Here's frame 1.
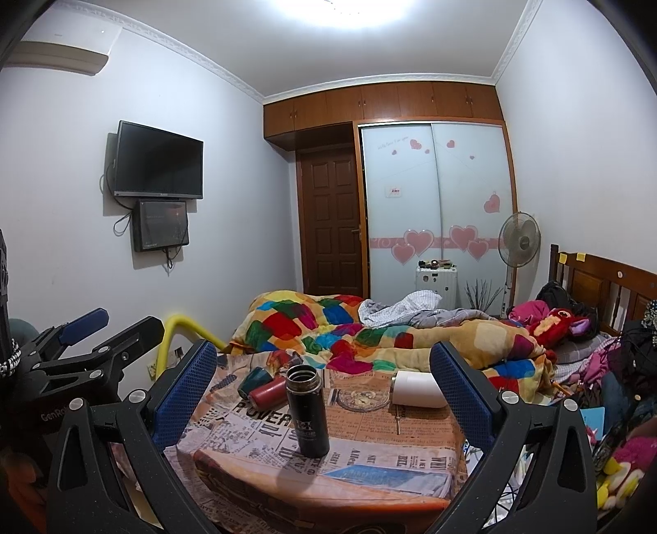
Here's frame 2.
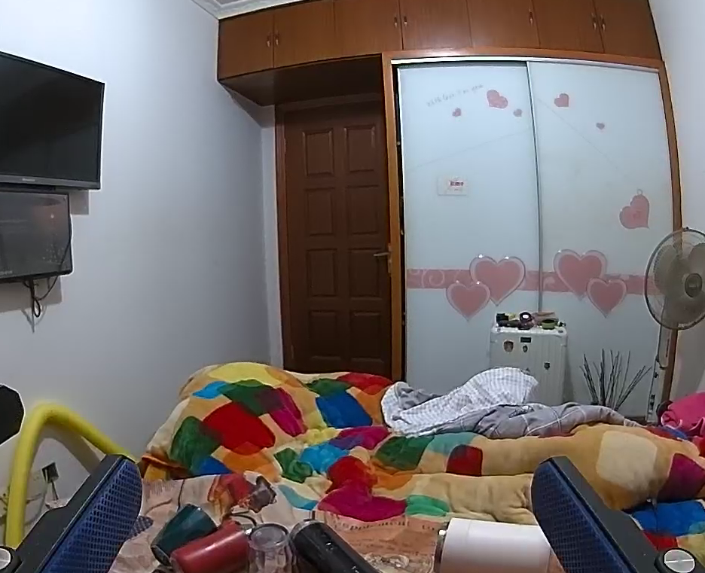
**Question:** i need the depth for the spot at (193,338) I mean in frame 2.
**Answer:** The image puts the spot at (193,338) at a depth of 2.37 meters.

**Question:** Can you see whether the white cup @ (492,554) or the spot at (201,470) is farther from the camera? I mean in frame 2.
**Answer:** Of the white cup @ (492,554) and the spot at (201,470), the one with the larger depth is the spot at (201,470).

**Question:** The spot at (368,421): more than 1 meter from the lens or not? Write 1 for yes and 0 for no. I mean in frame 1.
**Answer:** 0

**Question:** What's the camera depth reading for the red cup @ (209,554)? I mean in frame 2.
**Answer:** The camera is separated from the red cup @ (209,554) by 0.51 meters.

